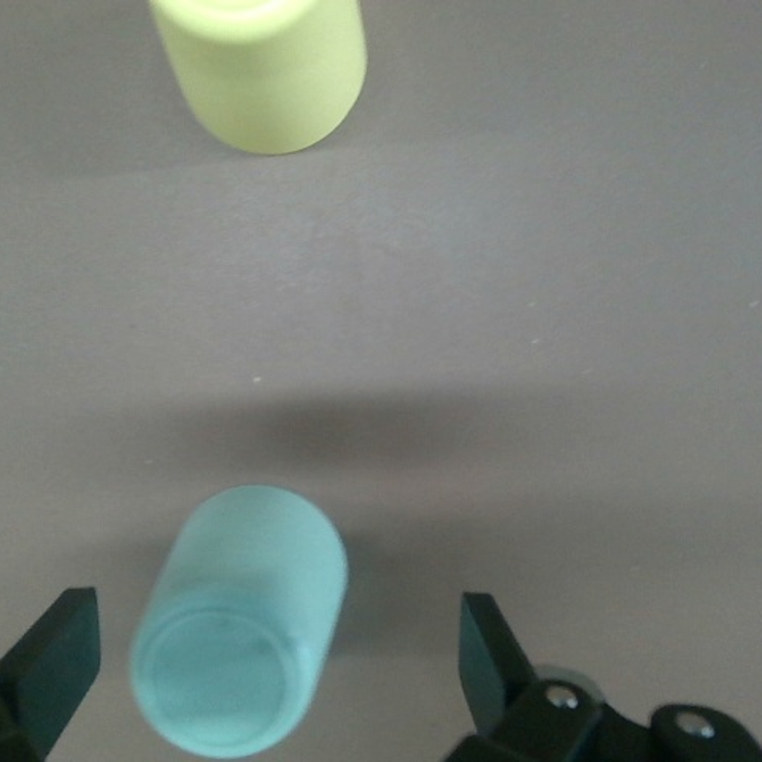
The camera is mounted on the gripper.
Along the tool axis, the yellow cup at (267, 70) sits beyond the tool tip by 3.9 cm.
